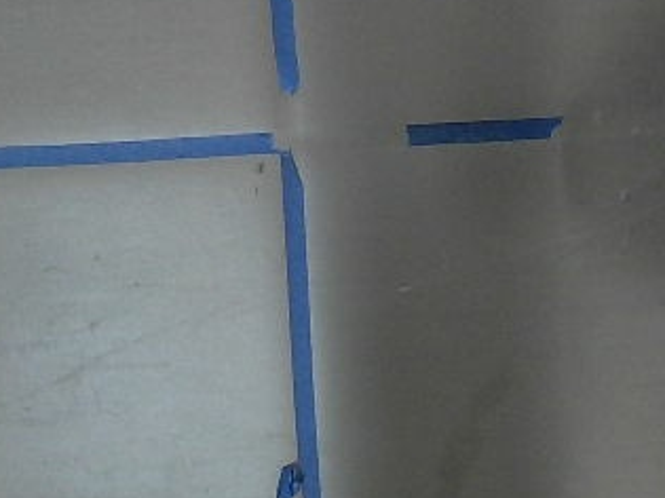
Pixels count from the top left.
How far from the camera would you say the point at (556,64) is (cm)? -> 46 cm
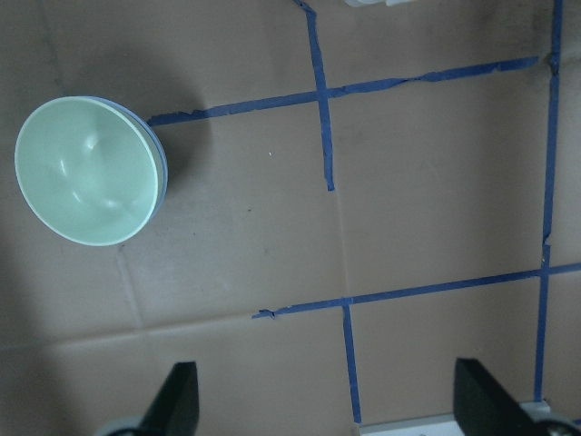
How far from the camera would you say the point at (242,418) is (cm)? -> 54 cm
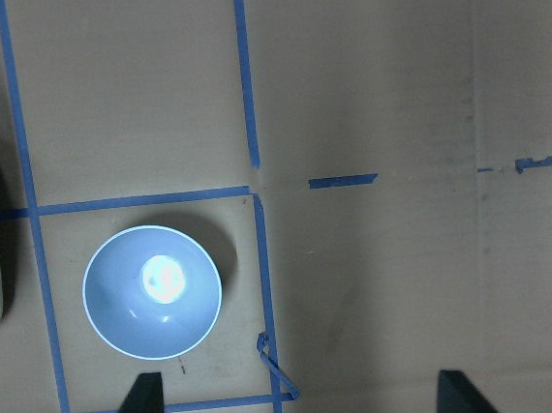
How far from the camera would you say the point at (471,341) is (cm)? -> 51 cm
